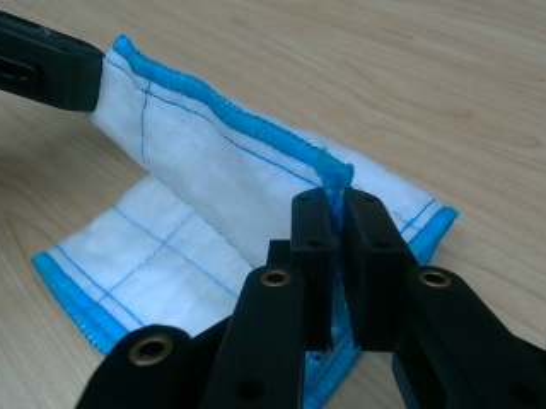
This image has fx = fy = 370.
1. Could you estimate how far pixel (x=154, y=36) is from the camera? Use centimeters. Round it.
32 centimeters.
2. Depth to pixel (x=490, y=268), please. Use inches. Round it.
6 inches.
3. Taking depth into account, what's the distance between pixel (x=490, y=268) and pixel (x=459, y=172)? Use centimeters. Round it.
6 centimeters.
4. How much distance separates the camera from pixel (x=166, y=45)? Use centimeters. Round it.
31 centimeters.
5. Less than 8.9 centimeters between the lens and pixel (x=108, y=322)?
No.
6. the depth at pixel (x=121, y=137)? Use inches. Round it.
6 inches.
